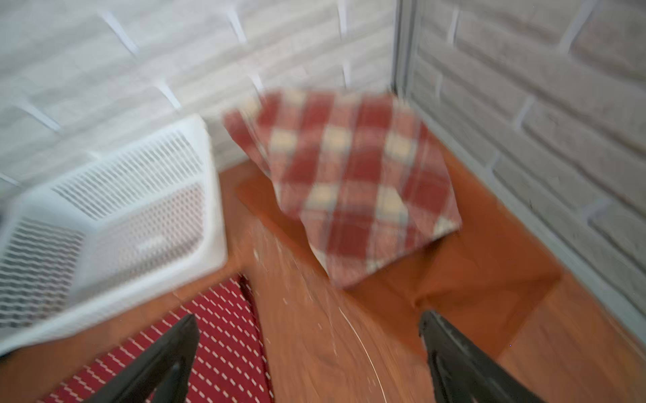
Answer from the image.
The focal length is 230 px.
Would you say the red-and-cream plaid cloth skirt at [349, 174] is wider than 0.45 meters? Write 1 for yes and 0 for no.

0

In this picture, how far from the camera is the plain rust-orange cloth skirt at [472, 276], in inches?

10.4 inches

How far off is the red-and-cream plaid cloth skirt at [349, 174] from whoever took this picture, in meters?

0.322 meters

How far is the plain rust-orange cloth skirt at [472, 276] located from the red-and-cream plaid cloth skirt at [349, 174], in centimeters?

18.9 centimeters

